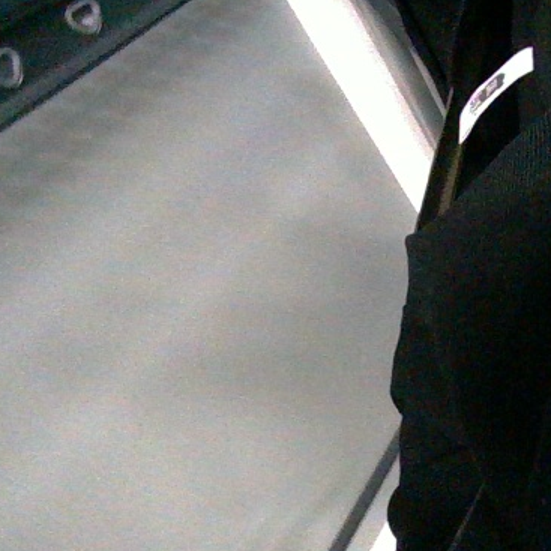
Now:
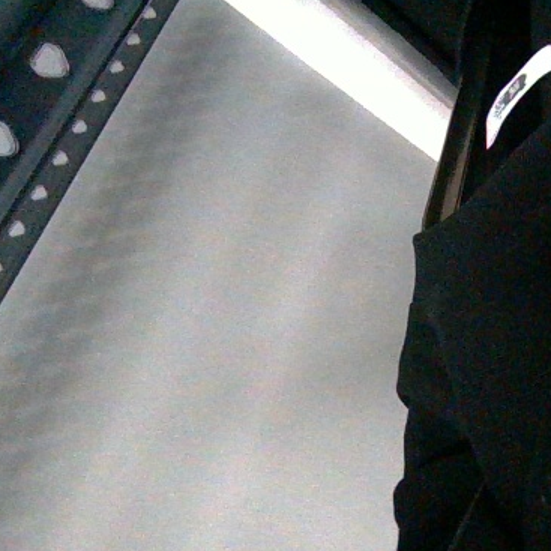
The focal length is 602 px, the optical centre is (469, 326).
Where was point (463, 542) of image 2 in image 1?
on the gripper
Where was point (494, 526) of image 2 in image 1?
on the gripper
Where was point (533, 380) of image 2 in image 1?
on the gripper
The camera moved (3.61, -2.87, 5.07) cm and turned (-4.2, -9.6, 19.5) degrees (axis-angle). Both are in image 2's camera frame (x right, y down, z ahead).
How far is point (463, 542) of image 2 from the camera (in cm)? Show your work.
In image 1: it moves with the camera, so can't triangulate
Depth by eye ≈ 6.7 cm
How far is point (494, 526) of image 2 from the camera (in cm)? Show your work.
In image 1: it moves with the camera, so can't triangulate
Depth by eye ≈ 6.9 cm
